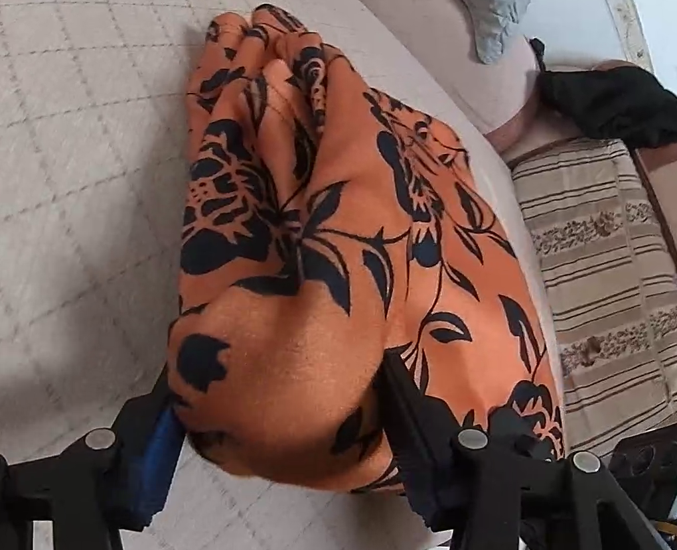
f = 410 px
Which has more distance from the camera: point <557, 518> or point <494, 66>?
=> point <494, 66>
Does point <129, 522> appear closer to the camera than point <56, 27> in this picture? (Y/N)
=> Y
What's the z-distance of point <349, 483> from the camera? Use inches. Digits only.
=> 4
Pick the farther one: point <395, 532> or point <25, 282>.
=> point <395, 532>
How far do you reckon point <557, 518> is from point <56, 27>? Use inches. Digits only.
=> 9
